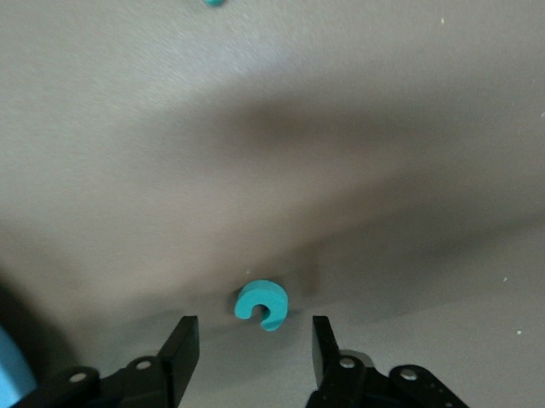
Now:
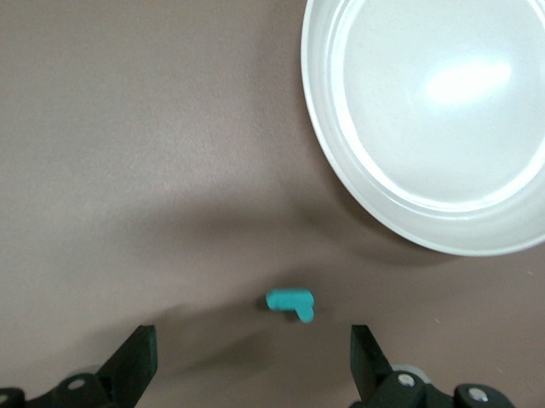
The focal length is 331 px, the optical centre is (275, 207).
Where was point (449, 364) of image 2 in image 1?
[457, 101]
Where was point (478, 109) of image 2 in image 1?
out of view
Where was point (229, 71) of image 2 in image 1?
out of view
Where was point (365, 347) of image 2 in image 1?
on the gripper
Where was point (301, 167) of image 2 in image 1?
out of view
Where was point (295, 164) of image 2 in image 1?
out of view
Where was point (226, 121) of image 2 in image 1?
out of view
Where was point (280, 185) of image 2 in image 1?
out of view
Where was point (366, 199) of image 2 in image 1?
out of view
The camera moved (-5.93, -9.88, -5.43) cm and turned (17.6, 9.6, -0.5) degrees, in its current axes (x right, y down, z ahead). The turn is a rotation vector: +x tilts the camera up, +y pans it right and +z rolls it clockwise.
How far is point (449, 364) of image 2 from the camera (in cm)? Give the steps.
Same point in image 1: (457, 101)
Lens distortion: small
With the camera's turn undone = (457, 101) rotated by (-17.6, -9.6, 0.5) degrees = (384, 211)
Shift in y = 211 - 364 = -153 px
Pixels from centre = 211 - 207 = 4 px
Depth = (focal length · move down - pixels from centre · move ahead) / shift = (331 · (-9.88) - 4 · (-5.43)) / (-153) = (-3270.28 - (-21.72)) / (-153) = -3248.56 / (-153) = 21.2 cm
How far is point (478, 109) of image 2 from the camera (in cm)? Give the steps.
Same point in image 1: out of view, so can't triangulate
Depth by eye ≈ 19.7 cm
